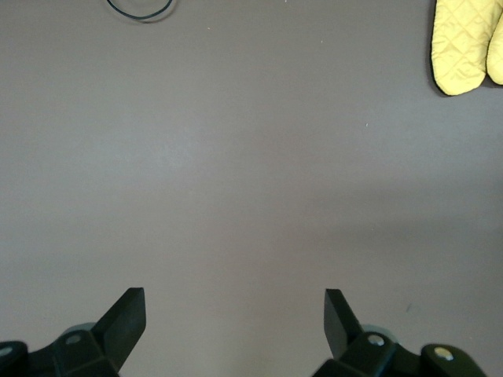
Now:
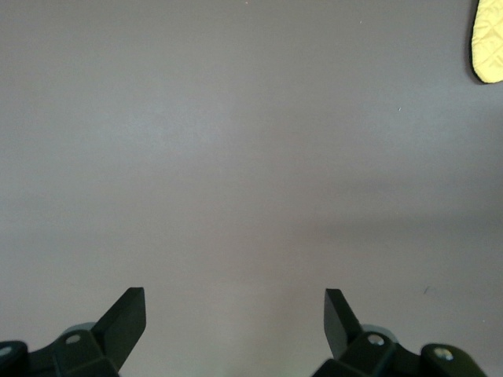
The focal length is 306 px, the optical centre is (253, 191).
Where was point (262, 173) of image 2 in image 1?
[233, 195]
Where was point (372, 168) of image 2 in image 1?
[343, 185]
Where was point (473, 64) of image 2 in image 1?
[435, 78]
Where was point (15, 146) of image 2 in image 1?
out of view
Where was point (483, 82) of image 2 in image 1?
[447, 94]
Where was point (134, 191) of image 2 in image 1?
[103, 219]
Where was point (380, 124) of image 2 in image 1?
[348, 140]
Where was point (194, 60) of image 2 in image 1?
[159, 86]
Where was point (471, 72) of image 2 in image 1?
[434, 86]
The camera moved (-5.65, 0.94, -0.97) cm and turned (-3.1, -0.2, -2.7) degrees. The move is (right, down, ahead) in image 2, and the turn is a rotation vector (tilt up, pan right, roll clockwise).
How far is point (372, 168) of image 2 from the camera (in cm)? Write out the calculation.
Same point in image 1: (343, 185)
Lens distortion: small
With the camera's turn undone = (343, 185) rotated by (3.1, 0.2, 2.7) degrees = (345, 173)
Shift in x = 345 - 372 = -27 px
Pixels from centre = 345 - 253 = 92 px
Depth = (focal length * move right - pixels from centre * move ahead) / shift = (306 * (-5.65) - 92 * (-0.97)) / (-27) = (-1728.9 - (-89.24)) / (-27) = -1639.66 / (-27) = 60.7 cm
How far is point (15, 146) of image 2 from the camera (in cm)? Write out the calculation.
Same point in image 1: out of view, so can't triangulate
Depth by eye: about 62.9 cm
